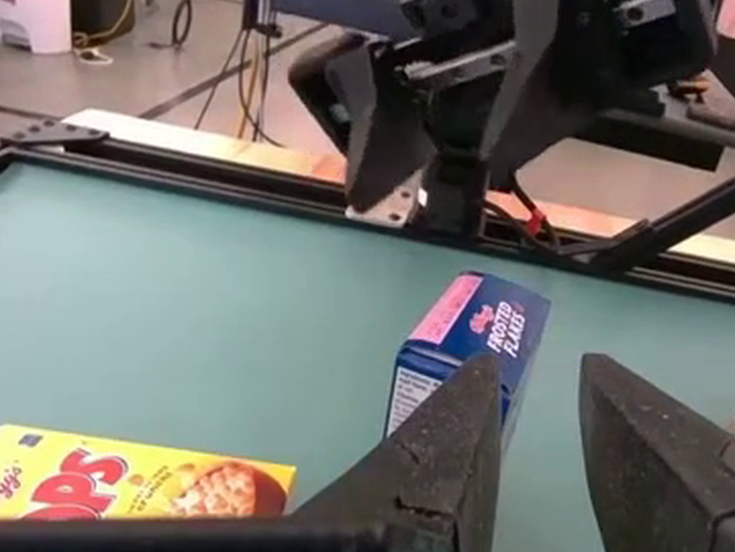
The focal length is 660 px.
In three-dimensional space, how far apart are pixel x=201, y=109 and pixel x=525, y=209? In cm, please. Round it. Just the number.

327

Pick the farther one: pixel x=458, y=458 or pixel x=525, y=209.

pixel x=525, y=209

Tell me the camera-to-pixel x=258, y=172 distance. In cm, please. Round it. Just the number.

63

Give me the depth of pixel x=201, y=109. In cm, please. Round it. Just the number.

362

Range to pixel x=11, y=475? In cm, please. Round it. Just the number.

27

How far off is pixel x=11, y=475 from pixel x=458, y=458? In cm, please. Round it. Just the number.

25

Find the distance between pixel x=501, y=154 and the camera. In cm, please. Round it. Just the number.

22

